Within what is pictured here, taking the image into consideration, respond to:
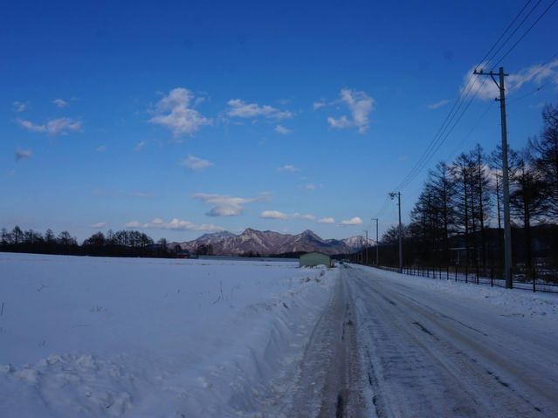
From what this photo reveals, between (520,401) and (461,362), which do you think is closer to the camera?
(520,401)

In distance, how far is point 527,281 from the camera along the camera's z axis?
3201 cm

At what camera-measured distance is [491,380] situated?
6808mm

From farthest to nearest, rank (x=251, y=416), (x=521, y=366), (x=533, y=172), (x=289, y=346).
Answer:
(x=533, y=172) > (x=289, y=346) > (x=521, y=366) > (x=251, y=416)

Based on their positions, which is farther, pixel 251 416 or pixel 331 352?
pixel 331 352

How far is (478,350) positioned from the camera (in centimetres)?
903

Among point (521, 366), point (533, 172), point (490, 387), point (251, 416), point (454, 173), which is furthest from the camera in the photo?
point (454, 173)

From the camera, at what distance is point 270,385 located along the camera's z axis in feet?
22.1

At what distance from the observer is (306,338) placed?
35.6 ft

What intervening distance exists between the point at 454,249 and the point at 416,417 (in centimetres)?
7346

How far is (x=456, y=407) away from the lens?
18.5ft

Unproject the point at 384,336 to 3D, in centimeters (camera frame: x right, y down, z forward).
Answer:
(257, 310, 1089)

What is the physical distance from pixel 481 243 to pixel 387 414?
6270 cm

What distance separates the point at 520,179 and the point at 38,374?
179ft

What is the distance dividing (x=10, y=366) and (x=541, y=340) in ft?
34.3

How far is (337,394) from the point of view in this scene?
6.25 meters

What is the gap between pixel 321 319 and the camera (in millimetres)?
14170

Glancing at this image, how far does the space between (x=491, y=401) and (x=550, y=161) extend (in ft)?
138

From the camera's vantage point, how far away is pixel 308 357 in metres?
8.67

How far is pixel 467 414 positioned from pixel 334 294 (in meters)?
19.7

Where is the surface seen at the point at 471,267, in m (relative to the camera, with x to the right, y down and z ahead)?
(23.26, 7.06, 53.97)

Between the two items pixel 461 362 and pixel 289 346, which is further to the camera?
pixel 289 346

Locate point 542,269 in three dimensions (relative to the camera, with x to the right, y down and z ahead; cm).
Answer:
(2012, 460, 3416)
